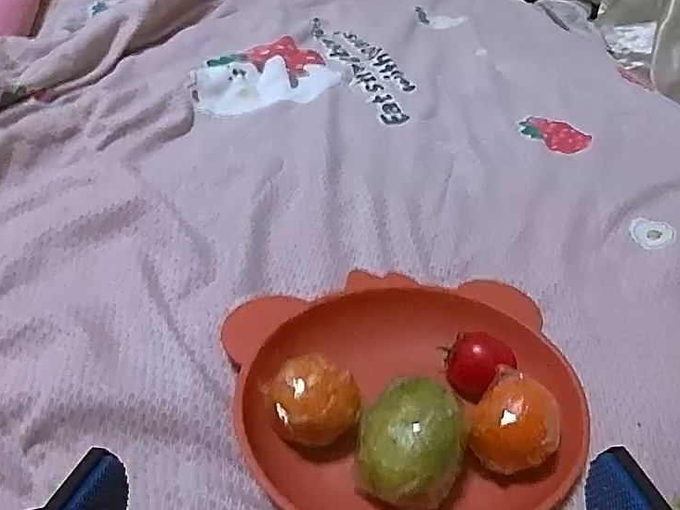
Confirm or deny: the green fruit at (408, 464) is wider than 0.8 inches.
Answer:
Yes.
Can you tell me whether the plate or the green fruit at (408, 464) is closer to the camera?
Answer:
The green fruit.
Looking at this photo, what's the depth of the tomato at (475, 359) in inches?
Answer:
Approx. 10.2 inches.
